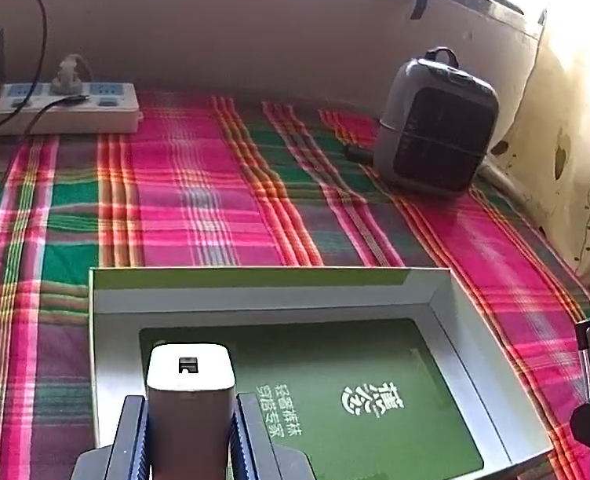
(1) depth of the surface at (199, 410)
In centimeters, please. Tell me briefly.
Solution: Maybe 9.7 cm.
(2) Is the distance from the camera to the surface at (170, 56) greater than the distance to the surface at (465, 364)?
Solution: yes
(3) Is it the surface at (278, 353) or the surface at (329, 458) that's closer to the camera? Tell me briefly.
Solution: Closer: the surface at (329, 458)
